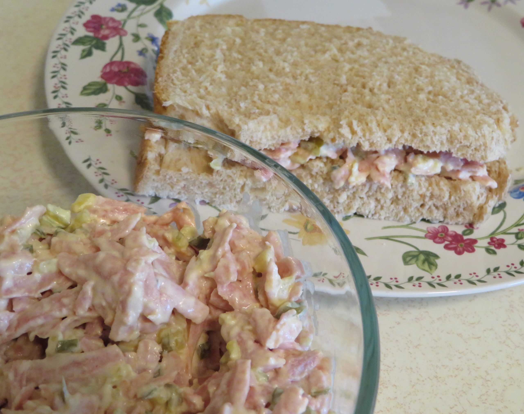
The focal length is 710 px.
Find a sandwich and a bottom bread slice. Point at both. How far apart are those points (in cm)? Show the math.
Sandwich: pixel (329, 119), depth: about 23.1 cm
Bottom bread slice: pixel (316, 174), depth: about 23.8 cm
Difference across the image: about 1.8 cm
Depth difference = 23.8 - 23.1 = 0.7 cm
Distance = sqrt(difference across the image^2 + depth difference^2) = sqrt(1.8^2 + 0.7^2) = 1.9 cm
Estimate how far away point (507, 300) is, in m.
0.22
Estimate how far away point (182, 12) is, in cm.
28.9
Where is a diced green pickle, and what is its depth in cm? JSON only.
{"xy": [289, 307], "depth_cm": 16.4}
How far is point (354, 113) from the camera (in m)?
0.23
